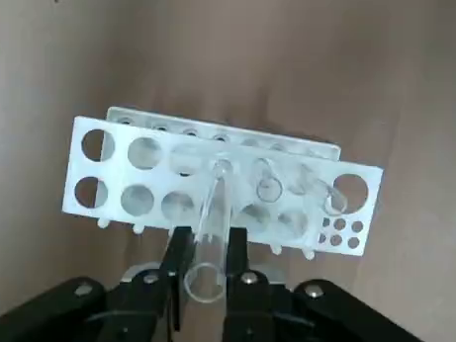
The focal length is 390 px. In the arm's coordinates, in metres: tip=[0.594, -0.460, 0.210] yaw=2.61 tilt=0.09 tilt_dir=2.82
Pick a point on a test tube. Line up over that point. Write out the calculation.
Test tube: at (205, 279)
Spot straight below the gripper: (211, 248)
Offset right in the picture ~ -0.002 m
Offset up in the picture ~ 0.002 m
Picture right, in the arm's axes = (cos(yaw), sin(yaw)) = (cos(2.61), sin(2.61)) = (-0.862, 0.507)
Picture up, in the arm's axes = (-sin(yaw), cos(yaw)) = (-0.507, -0.862)
Move = offset right * picture right + offset up * picture up = -0.002 * (-0.862, 0.507) + 0.002 * (-0.507, -0.862) = (0.001, -0.003) m
Target = tip + move = (0.594, -0.460) + (0.001, -0.003) = (0.595, -0.463) m
Distance to move = sqrt(0.001**2 + (-0.003)**2) = 0.003 m
Lined up to begin with (within 0.02 m)? 0.003 < 0.02, so yes
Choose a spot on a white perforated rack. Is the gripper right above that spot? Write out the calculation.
White perforated rack: at (152, 173)
Spot straight below the gripper: (211, 248)
Offset right in the picture ~ -0.038 m
Offset up in the picture ~ 0.005 m
Picture right, in the arm's axes = (cos(yaw), sin(yaw)) = (cos(2.61), sin(2.61)) = (-0.862, 0.507)
Picture up, in the arm's axes = (-sin(yaw), cos(yaw)) = (-0.507, -0.862)
Move = offset right * picture right + offset up * picture up = -0.038 * (-0.862, 0.507) + 0.005 * (-0.507, -0.862) = (0.030, -0.024) m
Target = tip + move = (0.594, -0.460) + (0.030, -0.024) = (0.624, -0.484) m
Distance to move = sqrt(0.030**2 + (-0.024)**2) = 0.038 m
Lined up (within 0.02 m)? 0.038 >= 0.02, so no
